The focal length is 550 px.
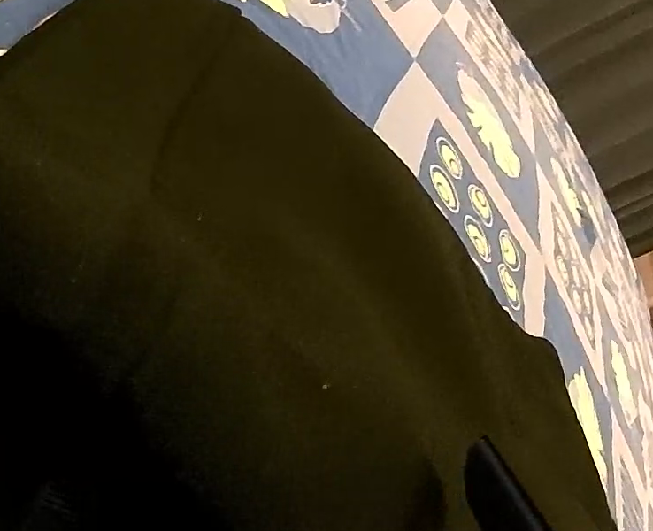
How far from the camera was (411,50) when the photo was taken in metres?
0.442

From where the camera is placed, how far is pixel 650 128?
2.694m

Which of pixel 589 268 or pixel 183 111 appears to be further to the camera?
pixel 589 268

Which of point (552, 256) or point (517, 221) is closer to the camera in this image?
point (517, 221)

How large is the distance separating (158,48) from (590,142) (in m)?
3.228

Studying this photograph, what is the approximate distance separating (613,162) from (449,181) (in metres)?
3.059

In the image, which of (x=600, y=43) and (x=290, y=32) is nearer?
(x=290, y=32)

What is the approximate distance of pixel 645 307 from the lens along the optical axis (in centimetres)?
154.5

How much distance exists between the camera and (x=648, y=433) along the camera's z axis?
0.799 m

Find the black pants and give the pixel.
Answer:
[205, 237]

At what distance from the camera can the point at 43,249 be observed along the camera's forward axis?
0.078 m

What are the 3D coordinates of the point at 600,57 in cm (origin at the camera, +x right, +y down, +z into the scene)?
(153.0, -115.4, 256.8)

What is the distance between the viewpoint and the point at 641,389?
2.780 ft

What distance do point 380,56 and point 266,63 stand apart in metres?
0.205

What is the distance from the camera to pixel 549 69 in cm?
270.1

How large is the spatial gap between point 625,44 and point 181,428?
10.452ft

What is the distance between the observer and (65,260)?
80mm

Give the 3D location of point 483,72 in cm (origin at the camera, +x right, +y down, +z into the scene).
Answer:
(21.2, -25.7, 66.9)
